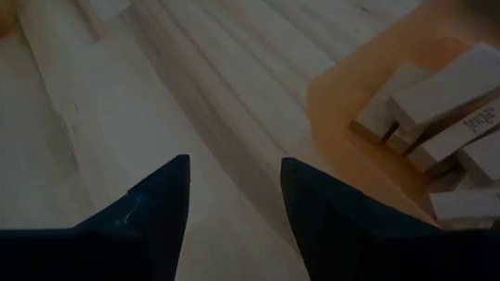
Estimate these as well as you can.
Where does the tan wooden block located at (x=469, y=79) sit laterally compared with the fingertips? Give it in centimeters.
right 16.1 centimeters
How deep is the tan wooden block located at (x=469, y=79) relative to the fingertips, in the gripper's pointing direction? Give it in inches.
~3.9 inches
